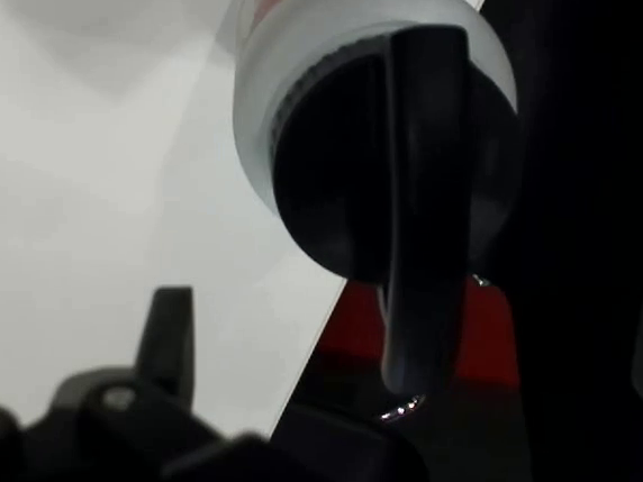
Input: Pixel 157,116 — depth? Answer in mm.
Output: That's 458 mm.
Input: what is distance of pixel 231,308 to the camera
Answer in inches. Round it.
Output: The depth is 20 in.
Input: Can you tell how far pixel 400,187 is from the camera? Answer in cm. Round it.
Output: Looks like 19 cm.
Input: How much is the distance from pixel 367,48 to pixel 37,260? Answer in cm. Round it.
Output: They're about 33 cm apart.
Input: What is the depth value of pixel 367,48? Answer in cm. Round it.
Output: That's 22 cm.
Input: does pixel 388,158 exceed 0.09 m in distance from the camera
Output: yes
